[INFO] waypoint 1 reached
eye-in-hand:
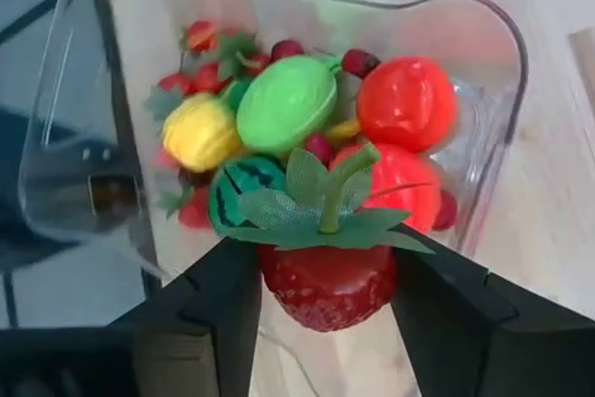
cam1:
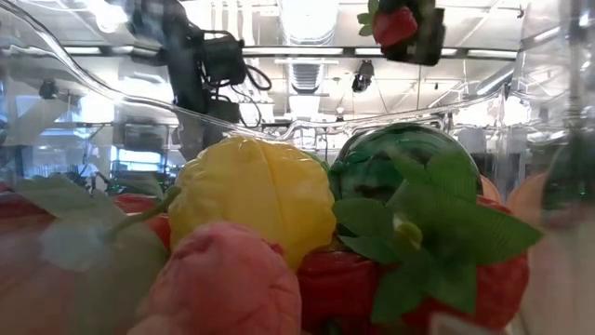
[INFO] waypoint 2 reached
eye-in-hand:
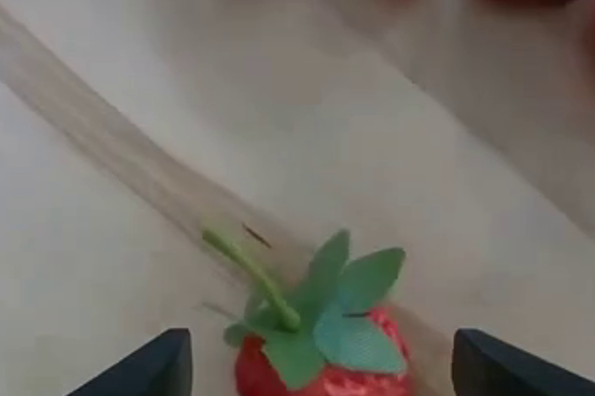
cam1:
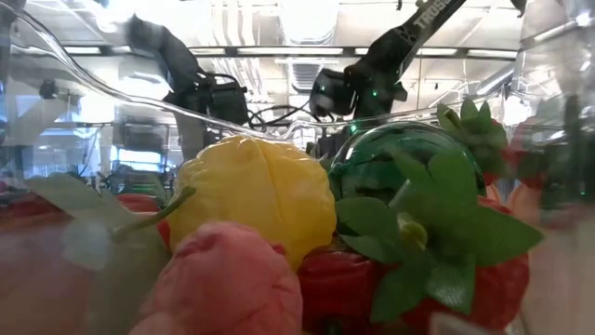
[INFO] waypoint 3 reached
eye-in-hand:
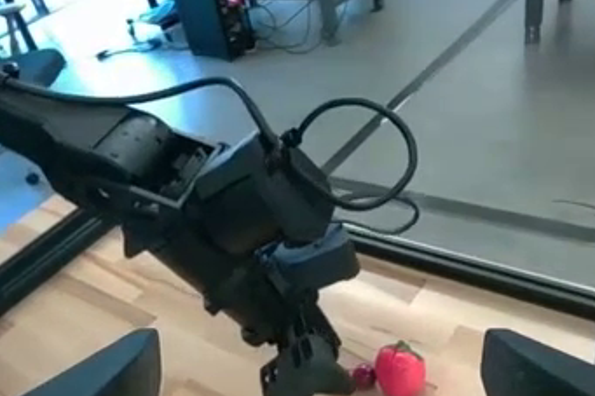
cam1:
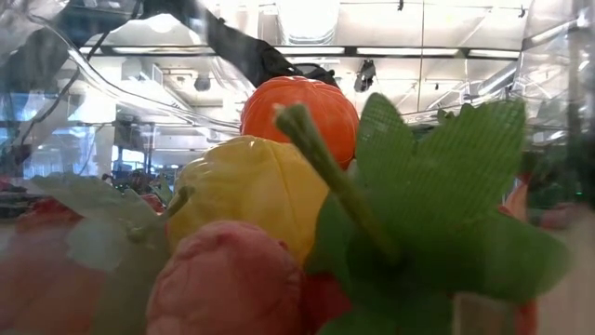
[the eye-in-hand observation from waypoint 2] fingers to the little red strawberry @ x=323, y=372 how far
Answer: 2 cm in a straight line.
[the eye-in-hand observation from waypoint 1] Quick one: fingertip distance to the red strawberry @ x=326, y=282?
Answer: Distance is 2 cm.
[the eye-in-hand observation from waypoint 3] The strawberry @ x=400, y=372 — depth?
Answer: Around 48 cm.
